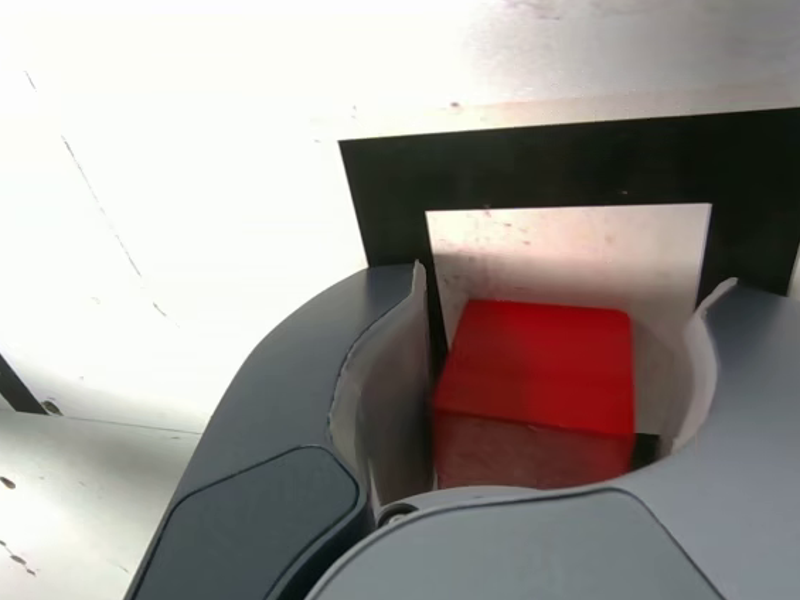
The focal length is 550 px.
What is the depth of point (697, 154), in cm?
10.8
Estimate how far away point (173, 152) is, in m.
0.140
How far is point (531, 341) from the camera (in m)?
0.128
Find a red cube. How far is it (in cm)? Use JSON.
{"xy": [534, 394], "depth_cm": 11.5}
